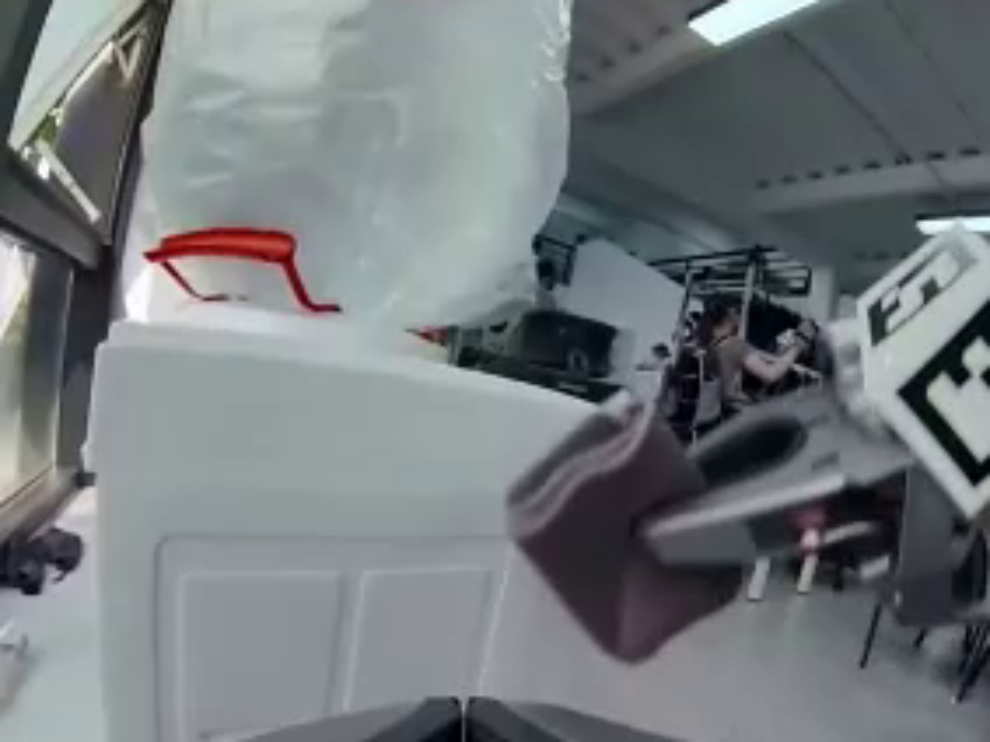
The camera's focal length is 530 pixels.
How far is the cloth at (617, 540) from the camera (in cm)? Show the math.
True span ≈ 8.0 cm
Edge pixels: (552, 589), (701, 478)
Span in the image = √((701 − 552)² + (589 − 478)²) = 186 px
Distance from the camera = focal length × true span ÷ span in the image = 530 × 8.0 ÷ 186 = 22.8 cm
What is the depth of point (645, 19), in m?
2.258
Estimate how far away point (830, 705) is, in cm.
148.8
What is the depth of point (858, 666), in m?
1.770
